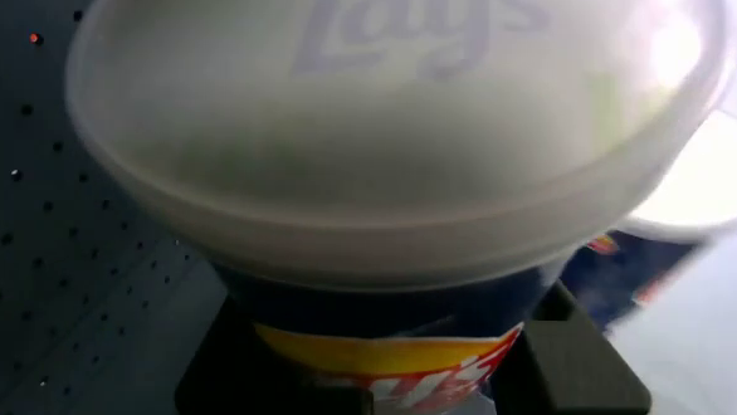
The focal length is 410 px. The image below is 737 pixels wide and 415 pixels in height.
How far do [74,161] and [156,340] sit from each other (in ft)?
0.50

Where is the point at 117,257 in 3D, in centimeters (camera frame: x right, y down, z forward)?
(-18.2, 3.6, 29.1)

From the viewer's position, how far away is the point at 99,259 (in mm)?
280

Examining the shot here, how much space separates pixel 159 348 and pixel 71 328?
0.06 m

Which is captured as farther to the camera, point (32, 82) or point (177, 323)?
point (177, 323)

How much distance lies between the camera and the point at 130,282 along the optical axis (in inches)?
12.09

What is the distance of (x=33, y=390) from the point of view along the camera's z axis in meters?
0.27

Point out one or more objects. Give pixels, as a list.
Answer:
- held can (393,142)

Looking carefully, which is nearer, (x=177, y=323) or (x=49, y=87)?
(x=49, y=87)

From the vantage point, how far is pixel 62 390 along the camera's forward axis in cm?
28.3

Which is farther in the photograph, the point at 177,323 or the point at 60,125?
the point at 177,323

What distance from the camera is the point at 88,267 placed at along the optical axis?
274 millimetres

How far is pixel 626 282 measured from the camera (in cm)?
31.5

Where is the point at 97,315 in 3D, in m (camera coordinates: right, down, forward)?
(-0.198, 0.078, 0.291)

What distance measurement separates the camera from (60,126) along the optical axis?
0.769 feet

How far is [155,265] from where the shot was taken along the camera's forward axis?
0.32 meters

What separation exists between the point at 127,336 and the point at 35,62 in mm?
208

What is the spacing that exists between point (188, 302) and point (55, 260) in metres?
0.11
